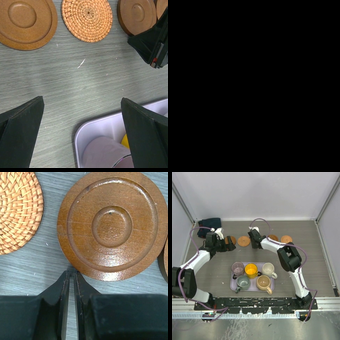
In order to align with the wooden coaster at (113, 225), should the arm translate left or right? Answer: right
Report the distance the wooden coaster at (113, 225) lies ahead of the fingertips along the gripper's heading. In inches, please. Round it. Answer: 1
